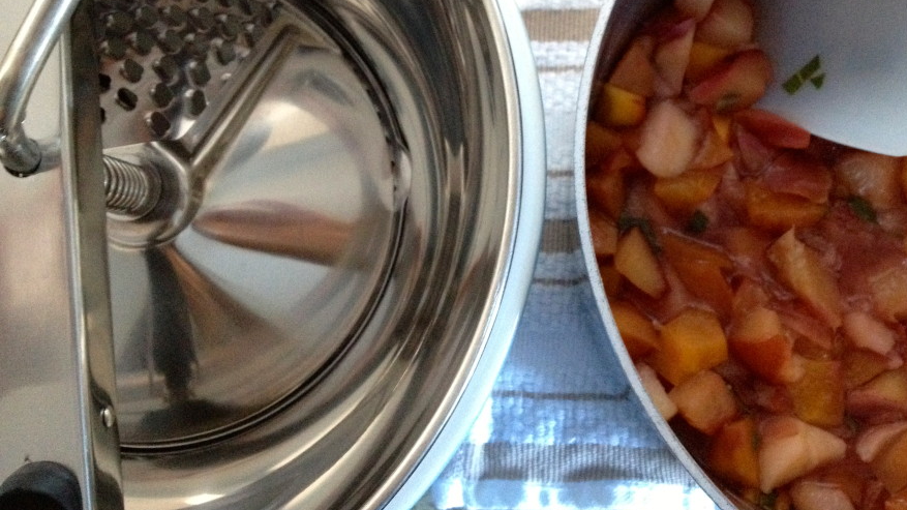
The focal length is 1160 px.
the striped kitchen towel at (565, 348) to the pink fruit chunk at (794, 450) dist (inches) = 3.2
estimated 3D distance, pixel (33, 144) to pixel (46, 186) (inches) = 0.5
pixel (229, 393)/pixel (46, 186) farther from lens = pixel (229, 393)
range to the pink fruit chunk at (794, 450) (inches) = 14.9
